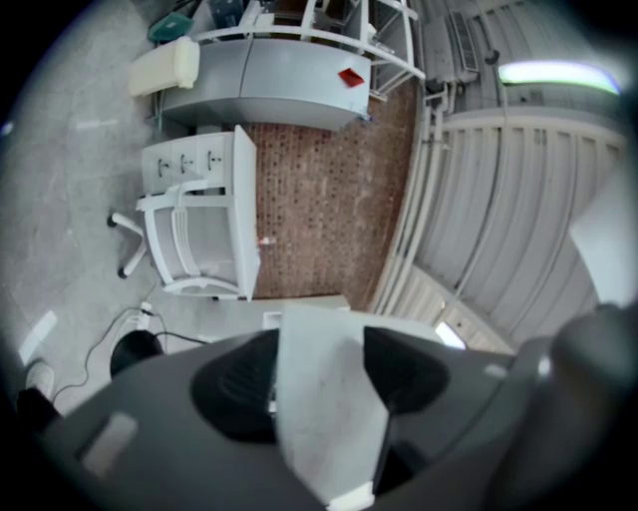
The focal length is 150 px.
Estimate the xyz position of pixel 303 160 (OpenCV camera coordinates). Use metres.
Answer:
(-0.171, -0.956, 1.364)

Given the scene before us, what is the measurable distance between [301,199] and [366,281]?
1560 mm

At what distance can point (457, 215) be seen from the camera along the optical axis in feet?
4.428

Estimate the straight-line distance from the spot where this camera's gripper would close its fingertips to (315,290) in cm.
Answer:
206.4

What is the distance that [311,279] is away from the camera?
6.621ft

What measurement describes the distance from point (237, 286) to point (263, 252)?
43.45 inches

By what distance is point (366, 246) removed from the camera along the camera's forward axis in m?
1.971

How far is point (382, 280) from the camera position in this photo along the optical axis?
220.9 centimetres

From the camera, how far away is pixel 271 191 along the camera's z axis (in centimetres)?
142.9

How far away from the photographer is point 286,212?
1.560m

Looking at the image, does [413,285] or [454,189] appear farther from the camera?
[413,285]

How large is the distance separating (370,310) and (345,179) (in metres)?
2.233

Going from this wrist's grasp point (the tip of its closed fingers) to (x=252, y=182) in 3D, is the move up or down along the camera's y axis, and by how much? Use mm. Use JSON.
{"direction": "up", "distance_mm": 682}

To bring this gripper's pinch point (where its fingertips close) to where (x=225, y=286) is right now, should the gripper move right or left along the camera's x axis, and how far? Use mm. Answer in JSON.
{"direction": "left", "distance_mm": 478}

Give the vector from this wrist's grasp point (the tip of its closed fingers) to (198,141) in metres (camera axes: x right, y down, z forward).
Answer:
(-0.704, -0.705, 0.483)

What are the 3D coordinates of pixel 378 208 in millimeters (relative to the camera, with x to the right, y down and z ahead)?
(724, -586, 1769)

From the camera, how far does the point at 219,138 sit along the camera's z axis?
623 millimetres

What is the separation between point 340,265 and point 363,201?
890mm

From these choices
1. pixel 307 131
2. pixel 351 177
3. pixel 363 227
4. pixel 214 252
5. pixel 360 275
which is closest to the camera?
pixel 214 252

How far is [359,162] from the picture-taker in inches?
58.21

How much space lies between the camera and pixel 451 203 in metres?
1.403

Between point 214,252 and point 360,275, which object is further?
point 360,275

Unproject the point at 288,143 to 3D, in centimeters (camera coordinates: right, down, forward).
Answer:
(-31.3, -109.4, 125.7)

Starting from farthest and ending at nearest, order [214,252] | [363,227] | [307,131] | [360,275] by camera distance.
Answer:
[360,275]
[363,227]
[307,131]
[214,252]

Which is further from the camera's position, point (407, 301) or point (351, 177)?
point (407, 301)

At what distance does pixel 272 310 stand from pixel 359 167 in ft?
6.557

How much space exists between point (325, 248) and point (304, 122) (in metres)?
1.359
